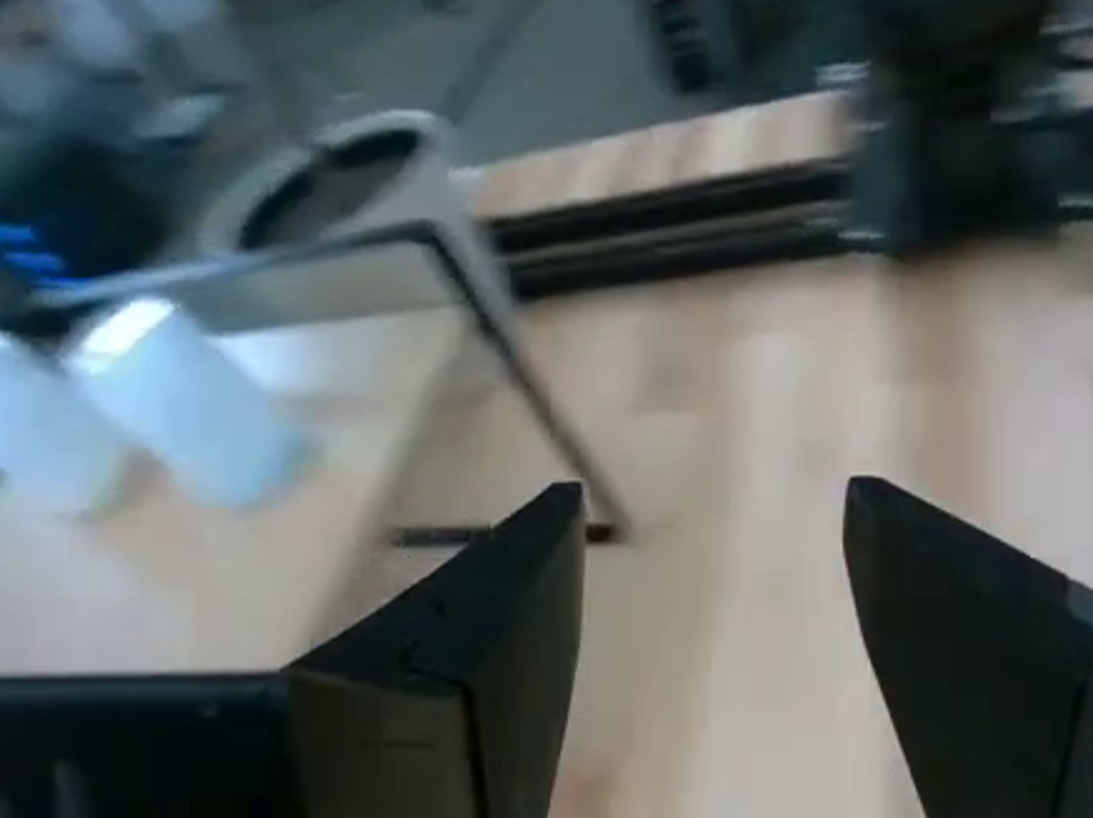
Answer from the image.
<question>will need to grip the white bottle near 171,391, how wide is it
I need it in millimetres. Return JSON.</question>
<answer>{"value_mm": 31}</answer>
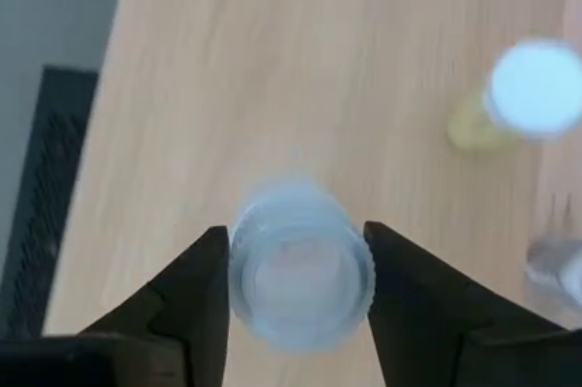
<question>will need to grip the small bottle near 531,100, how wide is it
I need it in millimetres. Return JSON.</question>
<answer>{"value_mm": 24}</answer>
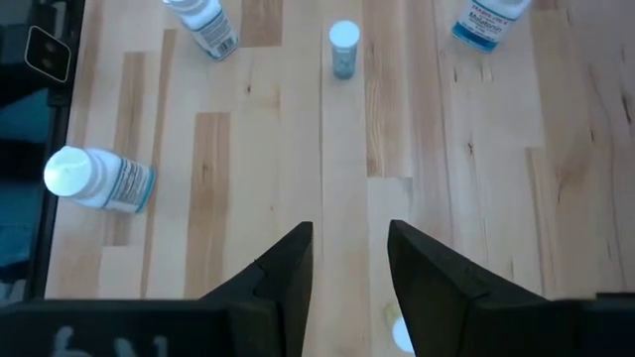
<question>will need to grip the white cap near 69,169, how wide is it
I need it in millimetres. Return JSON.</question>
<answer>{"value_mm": 39}</answer>
